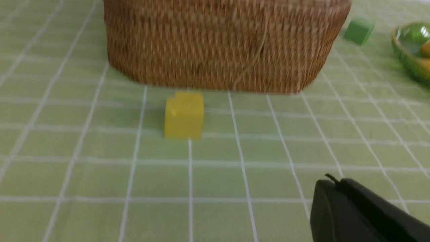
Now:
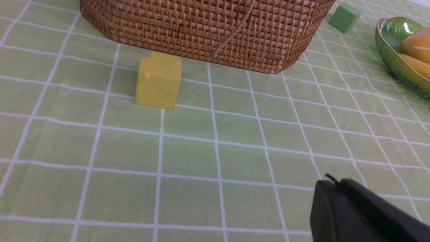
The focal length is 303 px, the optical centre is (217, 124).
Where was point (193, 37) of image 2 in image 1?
[212, 73]
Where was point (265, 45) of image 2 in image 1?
[281, 70]
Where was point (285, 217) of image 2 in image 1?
hidden
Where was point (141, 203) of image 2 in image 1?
[176, 227]
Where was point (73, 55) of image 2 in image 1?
[107, 102]
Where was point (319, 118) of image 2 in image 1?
[343, 131]
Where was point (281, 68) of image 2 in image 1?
[299, 88]
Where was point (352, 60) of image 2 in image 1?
[372, 71]
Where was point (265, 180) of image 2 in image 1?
[293, 197]
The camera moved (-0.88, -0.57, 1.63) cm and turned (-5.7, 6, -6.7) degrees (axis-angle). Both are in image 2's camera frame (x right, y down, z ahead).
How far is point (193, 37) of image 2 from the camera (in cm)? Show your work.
In image 1: (212, 73)
Lens distortion: small
Without the rotation = (212, 73) rotated by (5.7, -6, 6.7) degrees = (188, 39)
Disparity in x = 188 - 193 = -5 px, too small to triangulate
Depth by eye ≈ 32.4 cm
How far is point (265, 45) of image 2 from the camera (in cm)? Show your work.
In image 1: (281, 70)
Lens distortion: small
Without the rotation = (281, 70) rotated by (5.7, -6, 6.7) degrees = (257, 46)
Disparity in x = 257 - 265 = -8 px, too small to triangulate
Depth by eye ≈ 33.6 cm
